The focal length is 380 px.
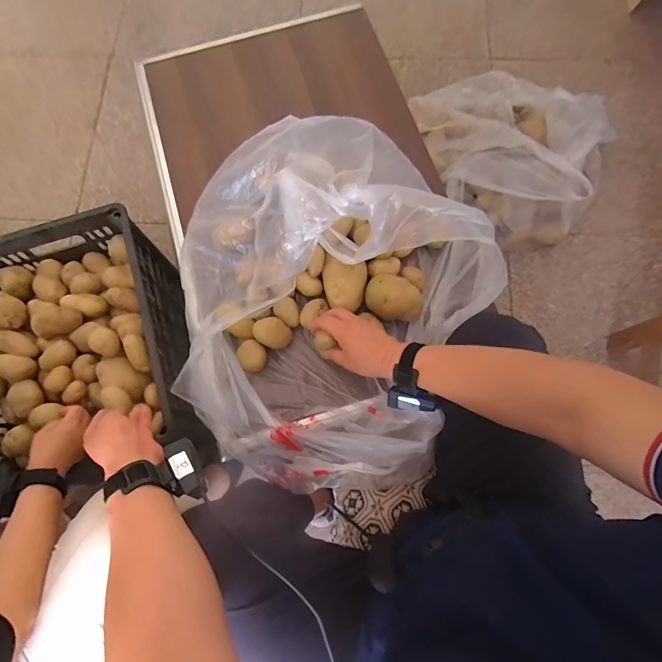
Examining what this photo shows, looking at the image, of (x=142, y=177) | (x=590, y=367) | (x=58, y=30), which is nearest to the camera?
(x=590, y=367)

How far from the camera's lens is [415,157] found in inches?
33.07

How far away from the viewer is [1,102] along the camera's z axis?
1.277m

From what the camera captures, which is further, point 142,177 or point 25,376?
point 142,177

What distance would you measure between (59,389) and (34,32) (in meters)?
1.574

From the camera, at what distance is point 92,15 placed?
1495 mm

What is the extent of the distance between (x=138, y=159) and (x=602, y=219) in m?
1.388

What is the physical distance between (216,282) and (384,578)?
0.530 meters

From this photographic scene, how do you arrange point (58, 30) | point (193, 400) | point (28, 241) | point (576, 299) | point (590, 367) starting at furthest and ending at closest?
point (58, 30) → point (576, 299) → point (28, 241) → point (193, 400) → point (590, 367)

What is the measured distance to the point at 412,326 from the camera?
2.191ft

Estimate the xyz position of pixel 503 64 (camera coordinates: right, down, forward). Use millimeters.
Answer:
(608, -936, 1424)

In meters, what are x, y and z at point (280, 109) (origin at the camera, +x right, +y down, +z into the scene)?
(-0.117, -0.502, 0.896)

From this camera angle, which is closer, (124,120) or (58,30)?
(124,120)

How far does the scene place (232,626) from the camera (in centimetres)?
38.8

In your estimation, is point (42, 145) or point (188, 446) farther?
point (42, 145)

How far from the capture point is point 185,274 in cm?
67.6

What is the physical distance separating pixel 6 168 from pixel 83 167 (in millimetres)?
246

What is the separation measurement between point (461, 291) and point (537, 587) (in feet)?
1.362

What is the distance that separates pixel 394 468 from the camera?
55.1cm

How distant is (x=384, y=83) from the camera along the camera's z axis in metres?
0.887

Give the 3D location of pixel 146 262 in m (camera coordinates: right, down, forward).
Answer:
(-0.409, -0.148, 0.832)

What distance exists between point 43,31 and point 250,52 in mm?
1113

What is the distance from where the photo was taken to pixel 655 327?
2.582 feet
